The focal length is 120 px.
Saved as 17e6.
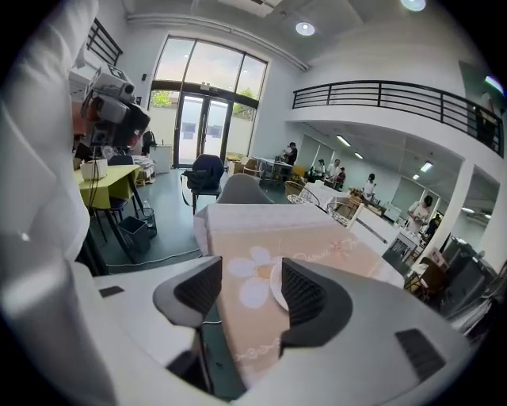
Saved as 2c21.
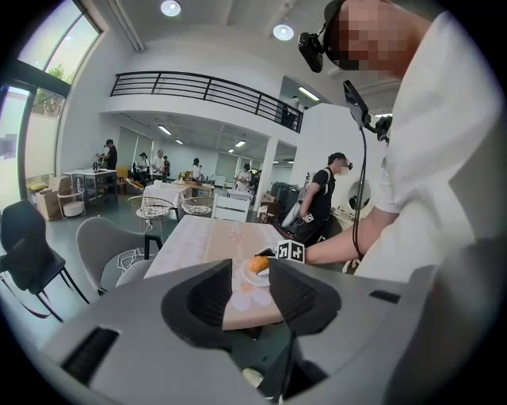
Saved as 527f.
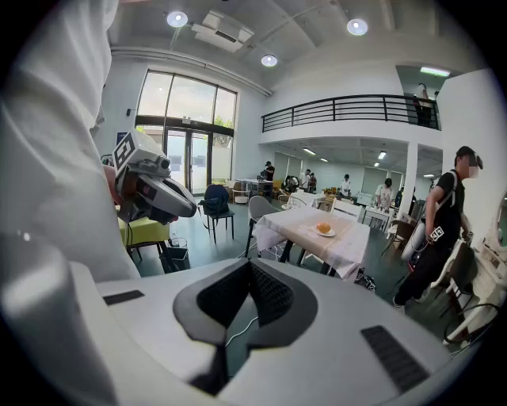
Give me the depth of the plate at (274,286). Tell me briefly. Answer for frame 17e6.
Looks like 0.8 feet.
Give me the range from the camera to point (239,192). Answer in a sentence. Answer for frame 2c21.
It's roughly 12.0 feet from the lens.
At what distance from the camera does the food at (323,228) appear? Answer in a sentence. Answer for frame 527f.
I'd estimate 2.2 feet.
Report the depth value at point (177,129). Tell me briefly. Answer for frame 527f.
Around 10.5 feet.
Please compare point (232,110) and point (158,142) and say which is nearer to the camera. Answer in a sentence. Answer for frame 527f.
Point (158,142) is closer to the camera.
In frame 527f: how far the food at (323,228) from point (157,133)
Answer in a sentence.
I get 15.1 feet.
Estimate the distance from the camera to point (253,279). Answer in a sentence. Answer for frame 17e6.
I'd estimate 0.8 feet.
